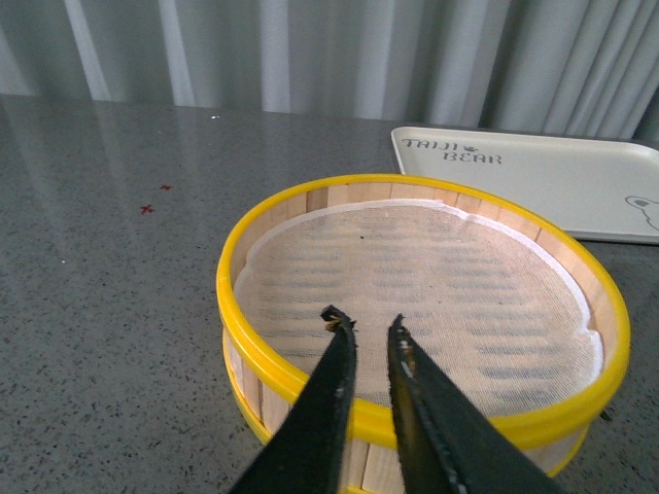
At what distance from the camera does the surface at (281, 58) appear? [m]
Approximately 0.632 m.
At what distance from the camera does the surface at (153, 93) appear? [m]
Approximately 0.693 m.
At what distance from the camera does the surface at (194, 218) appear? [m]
Approximately 0.383 m.
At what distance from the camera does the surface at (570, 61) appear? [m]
Approximately 0.613 m.
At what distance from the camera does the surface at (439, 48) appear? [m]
Approximately 0.639 m.
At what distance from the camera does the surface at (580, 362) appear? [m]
Approximately 0.211 m.
